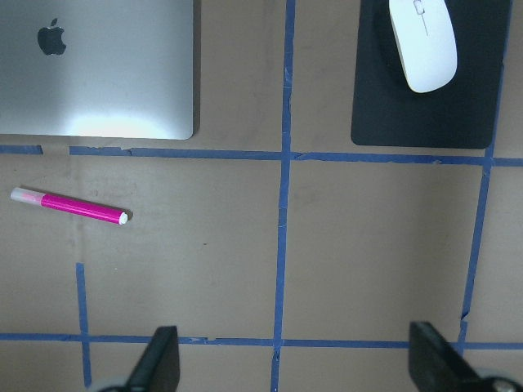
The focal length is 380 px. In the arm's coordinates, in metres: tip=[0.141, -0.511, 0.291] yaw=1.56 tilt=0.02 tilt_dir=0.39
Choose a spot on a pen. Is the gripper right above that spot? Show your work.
Pen: at (69, 205)
Spot straight below the gripper: (272, 212)
Error right in the image ≈ -0.233 m
Error up in the image ≈ 0.016 m
Image right, in the arm's axes = (cos(yaw), sin(yaw)) = (cos(1.56), sin(1.56)) = (0.011, 1.000)
Image up, in the arm's axes = (-sin(yaw), cos(yaw)) = (-1.000, 0.011)
Move = error right × image right + error up × image up = -0.233 × (0.011, 1.000) + 0.016 × (-1.000, 0.011) = (-0.019, -0.233) m
Goal = tip + move = (0.141, -0.511) + (-0.019, -0.233) = (0.122, -0.744) m
Length of the move = √((-0.019)² + (-0.233)²) = 0.234 m
Lined up (within 0.02 m)? 0.234 ≥ 0.02, so no
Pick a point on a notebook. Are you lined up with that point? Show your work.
Notebook: at (98, 82)
Spot straight below the gripper: (272, 212)
Error right in the image ≈ -0.188 m
Error up in the image ≈ 0.153 m
Image right, in the arm's axes = (cos(yaw), sin(yaw)) = (cos(1.56), sin(1.56)) = (0.011, 1.000)
Image up, in the arm's axes = (-sin(yaw), cos(yaw)) = (-1.000, 0.011)
Move = error right × image right + error up × image up = -0.188 × (0.011, 1.000) + 0.153 × (-1.000, 0.011) = (-0.155, -0.186) m
Goal = tip + move = (0.141, -0.511) + (-0.155, -0.186) = (-0.014, -0.697) m
Length of the move = √((-0.155)² + (-0.186)²) = 0.242 m
Lined up (within 0.02 m)? 0.242 ≥ 0.02, so no
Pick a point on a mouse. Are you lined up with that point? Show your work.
Mouse: at (422, 45)
Spot straight below the gripper: (272, 212)
Error right in the image ≈ 0.160 m
Error up in the image ≈ 0.181 m
Image right, in the arm's axes = (cos(yaw), sin(yaw)) = (cos(1.56), sin(1.56)) = (0.011, 1.000)
Image up, in the arm's axes = (-sin(yaw), cos(yaw)) = (-1.000, 0.011)
Move = error right × image right + error up × image up = 0.160 × (0.011, 1.000) + 0.181 × (-1.000, 0.011) = (-0.179, 0.162) m
Goal = tip + move = (0.141, -0.511) + (-0.179, 0.162) = (-0.038, -0.349) m
Length of the move = √((-0.179)² + 0.162²) = 0.241 m
Lined up (within 0.02 m)? 0.241 ≥ 0.02, so no
